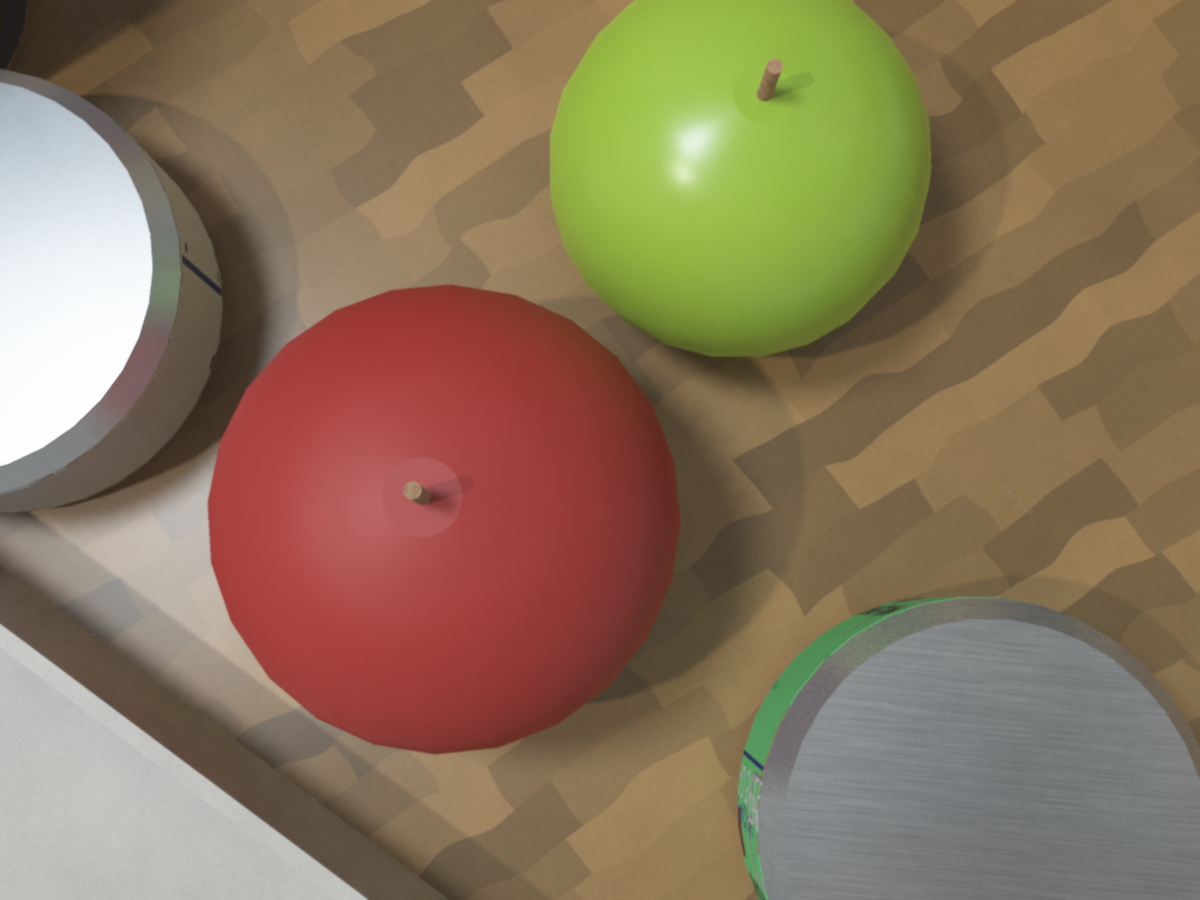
Comparing how far the surface at [34, 560] and the surface at [424, 541] are from the camera, the nearer is the surface at [424, 541].
Seen from the camera, the surface at [598, 333] lies at a depth of 25.4 cm.
The surface at [813, 668] sits 21.8 cm from the camera.
Of the surface at [245, 583] and the surface at [173, 750], the one farther from the camera is the surface at [173, 750].
